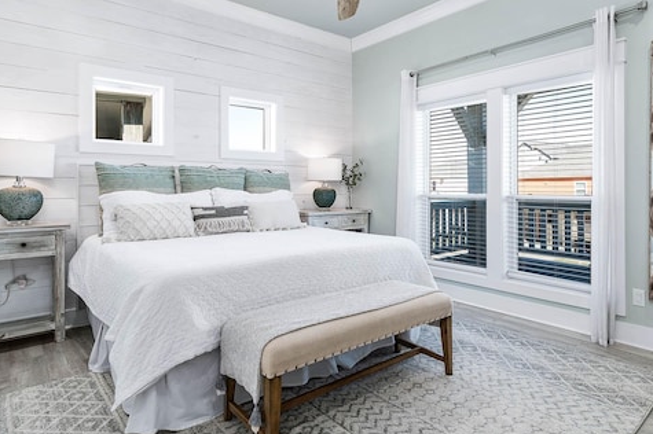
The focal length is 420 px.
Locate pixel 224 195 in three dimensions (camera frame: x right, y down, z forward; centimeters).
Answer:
(-89, -19, 375)

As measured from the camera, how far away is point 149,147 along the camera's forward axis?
12.6 ft

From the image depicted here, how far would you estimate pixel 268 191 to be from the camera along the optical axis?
4.24m

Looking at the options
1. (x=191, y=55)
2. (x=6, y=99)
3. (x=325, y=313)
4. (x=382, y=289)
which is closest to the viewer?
(x=325, y=313)

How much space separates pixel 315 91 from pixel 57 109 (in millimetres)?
2597

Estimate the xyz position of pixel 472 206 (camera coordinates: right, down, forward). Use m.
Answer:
(1.45, -0.11, 4.11)

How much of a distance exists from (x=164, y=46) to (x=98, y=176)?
1.36 meters

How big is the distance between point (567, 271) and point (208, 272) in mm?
2870

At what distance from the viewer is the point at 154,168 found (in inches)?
145

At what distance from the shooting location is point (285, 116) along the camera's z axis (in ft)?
15.4

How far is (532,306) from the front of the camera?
354 cm

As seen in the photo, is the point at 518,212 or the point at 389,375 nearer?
the point at 389,375

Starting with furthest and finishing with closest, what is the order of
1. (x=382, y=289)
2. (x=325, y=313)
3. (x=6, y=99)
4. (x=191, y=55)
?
(x=191, y=55) → (x=6, y=99) → (x=382, y=289) → (x=325, y=313)

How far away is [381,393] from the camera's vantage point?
7.66 feet

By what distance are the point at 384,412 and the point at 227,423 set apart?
755mm

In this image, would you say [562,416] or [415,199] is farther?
[415,199]

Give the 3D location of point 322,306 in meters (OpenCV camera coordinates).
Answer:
(-0.02, 0.45, 2.16)

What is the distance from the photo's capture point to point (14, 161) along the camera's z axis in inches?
118

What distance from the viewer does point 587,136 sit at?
323 centimetres

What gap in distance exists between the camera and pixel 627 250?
2.93 m

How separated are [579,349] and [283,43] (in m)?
4.01

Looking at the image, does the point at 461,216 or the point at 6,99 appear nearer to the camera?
the point at 6,99

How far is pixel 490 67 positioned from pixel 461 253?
1812 millimetres
